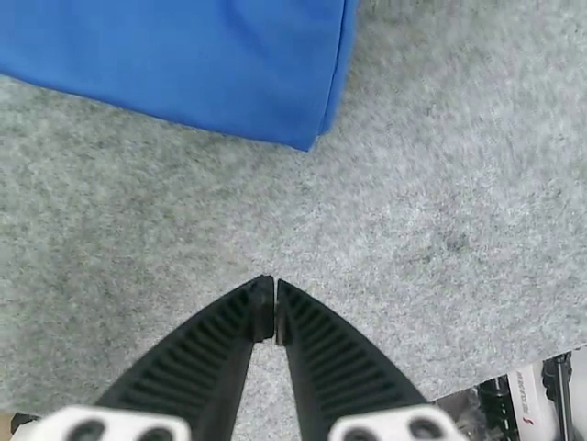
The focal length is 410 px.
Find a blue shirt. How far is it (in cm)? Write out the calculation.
Pixel: (183, 55)
Edge pixels: (7, 75), (344, 75)
Apparent span = 344 - 7 = 337 px
Real span ≈ 14.1 cm
Distance from the camera = focal length · real span / apparent span = 410 · 14.1 / 337 = 17.2 cm
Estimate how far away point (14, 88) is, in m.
0.187
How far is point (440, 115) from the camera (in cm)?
22.0
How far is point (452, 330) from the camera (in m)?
0.258
